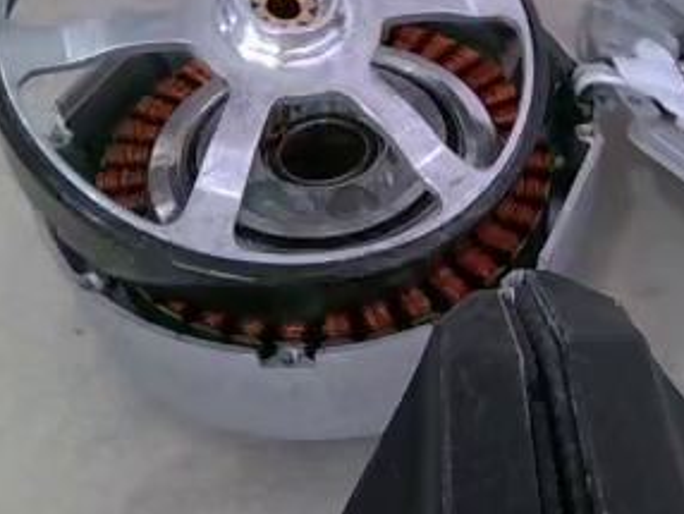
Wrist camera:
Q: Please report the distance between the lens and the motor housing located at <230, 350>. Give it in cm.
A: approximately 12.1cm
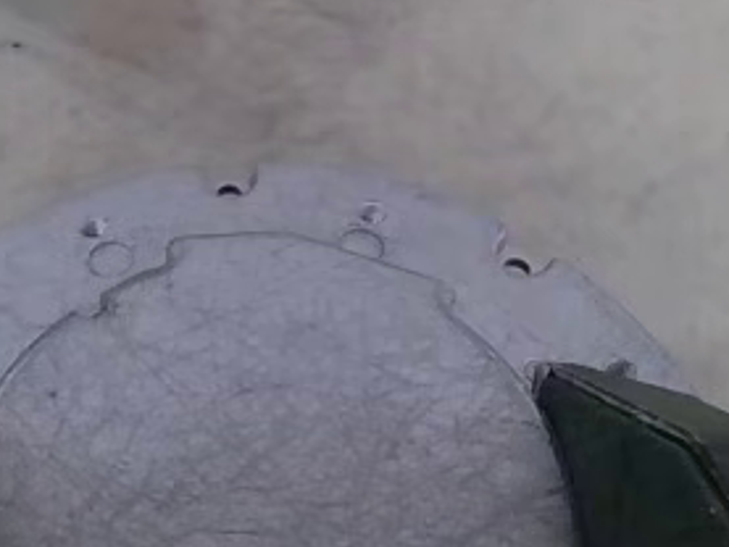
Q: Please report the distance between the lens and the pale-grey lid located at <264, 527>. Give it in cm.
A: approximately 9.2cm
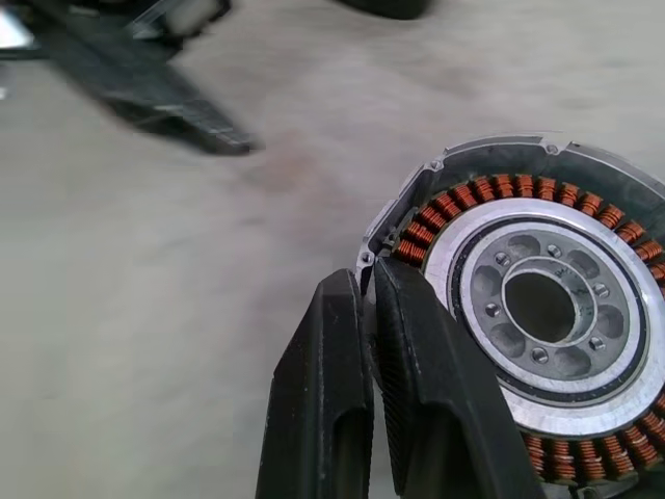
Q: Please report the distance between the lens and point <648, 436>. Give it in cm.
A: approximately 8.4cm
